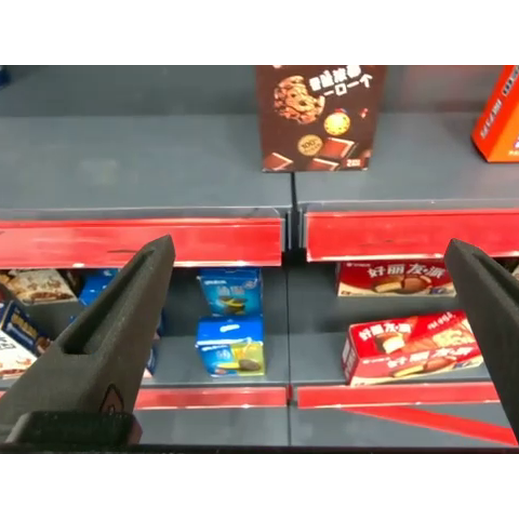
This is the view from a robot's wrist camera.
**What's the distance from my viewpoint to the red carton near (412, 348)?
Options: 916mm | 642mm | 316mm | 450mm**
450mm

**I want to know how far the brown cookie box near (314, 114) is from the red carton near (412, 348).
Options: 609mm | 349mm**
349mm

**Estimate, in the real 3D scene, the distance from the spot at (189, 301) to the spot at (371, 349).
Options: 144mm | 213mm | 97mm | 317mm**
317mm

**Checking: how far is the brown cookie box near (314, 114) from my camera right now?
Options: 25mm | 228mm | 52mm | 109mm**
228mm

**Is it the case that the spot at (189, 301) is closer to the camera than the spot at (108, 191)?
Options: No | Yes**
No

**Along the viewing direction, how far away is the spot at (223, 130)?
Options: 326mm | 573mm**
326mm

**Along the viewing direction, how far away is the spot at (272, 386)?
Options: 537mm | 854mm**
537mm

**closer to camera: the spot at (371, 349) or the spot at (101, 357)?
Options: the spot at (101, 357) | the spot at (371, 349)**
the spot at (101, 357)

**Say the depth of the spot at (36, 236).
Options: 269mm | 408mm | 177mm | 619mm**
269mm

